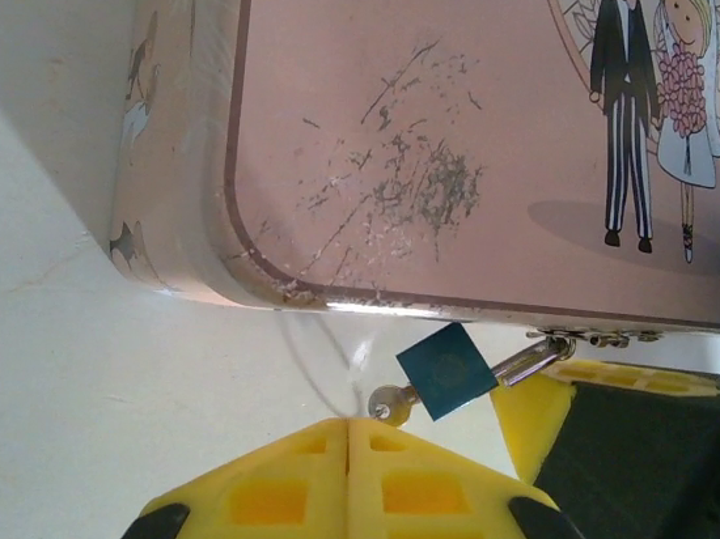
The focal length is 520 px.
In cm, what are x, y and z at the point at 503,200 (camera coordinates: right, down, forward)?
(2.8, -1.3, 10.1)

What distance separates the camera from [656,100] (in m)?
0.14

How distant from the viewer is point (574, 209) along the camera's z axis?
0.375ft

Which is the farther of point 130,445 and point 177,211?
point 130,445

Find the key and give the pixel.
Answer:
(386, 402)

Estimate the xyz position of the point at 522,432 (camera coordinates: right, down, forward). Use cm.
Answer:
(5.0, 5.0, 16.0)

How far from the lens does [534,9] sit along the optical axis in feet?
0.36

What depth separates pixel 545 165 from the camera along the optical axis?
109 mm

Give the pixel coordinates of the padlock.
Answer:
(447, 370)

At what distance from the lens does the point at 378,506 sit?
64mm

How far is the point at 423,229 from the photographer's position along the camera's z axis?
89 mm

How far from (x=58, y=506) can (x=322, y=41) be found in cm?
12.8

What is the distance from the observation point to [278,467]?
7.3 centimetres

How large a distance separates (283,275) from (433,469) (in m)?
0.03

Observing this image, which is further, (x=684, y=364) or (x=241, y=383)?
(x=684, y=364)

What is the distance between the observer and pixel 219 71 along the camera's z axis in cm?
7.0

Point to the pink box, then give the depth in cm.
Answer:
(444, 111), 9.2 cm

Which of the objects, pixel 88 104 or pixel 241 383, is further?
pixel 241 383

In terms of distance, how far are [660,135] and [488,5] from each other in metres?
0.07

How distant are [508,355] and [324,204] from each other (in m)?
0.17
